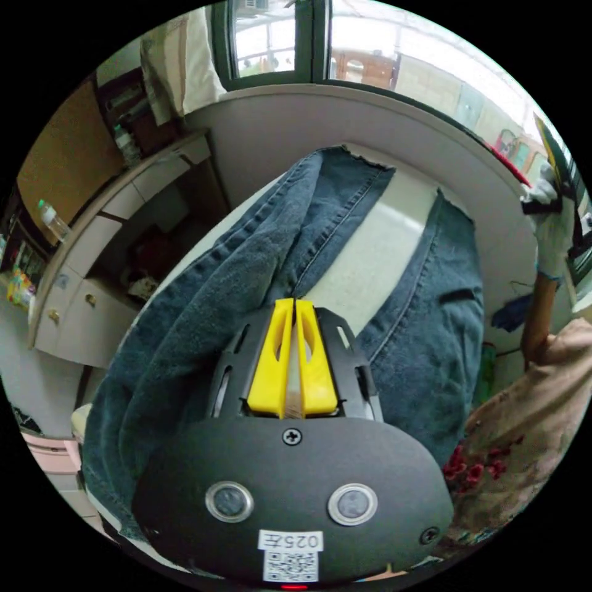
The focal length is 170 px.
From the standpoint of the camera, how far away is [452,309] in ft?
0.777

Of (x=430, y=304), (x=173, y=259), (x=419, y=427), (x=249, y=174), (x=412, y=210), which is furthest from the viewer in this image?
(x=173, y=259)

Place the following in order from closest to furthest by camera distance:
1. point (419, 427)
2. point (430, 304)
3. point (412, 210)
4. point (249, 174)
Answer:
point (419, 427), point (430, 304), point (412, 210), point (249, 174)

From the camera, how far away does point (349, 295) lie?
9.58 inches

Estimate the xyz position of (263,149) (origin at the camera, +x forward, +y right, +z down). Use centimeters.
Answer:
(72.4, -20.3, -84.9)

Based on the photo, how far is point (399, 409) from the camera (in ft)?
0.587

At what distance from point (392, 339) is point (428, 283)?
136mm

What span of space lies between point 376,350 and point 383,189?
1.298 ft

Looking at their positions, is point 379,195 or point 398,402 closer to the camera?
point 398,402

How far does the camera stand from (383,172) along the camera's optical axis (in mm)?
390

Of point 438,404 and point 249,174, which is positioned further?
point 249,174

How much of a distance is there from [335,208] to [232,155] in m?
1.050

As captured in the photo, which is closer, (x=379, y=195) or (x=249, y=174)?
(x=379, y=195)

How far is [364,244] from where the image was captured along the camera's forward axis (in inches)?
11.10

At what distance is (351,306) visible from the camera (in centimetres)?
23.7

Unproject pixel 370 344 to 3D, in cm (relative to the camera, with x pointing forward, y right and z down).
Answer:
(21.1, 9.2, 5.5)

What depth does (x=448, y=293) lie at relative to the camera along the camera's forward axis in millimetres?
249

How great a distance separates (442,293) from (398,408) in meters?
0.213

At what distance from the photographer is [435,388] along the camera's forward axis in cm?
18.6

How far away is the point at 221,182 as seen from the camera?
1.052m

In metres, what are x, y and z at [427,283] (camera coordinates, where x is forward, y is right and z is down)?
(0.255, 0.225, -0.032)

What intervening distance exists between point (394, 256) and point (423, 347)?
0.162 metres

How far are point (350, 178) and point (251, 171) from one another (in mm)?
869
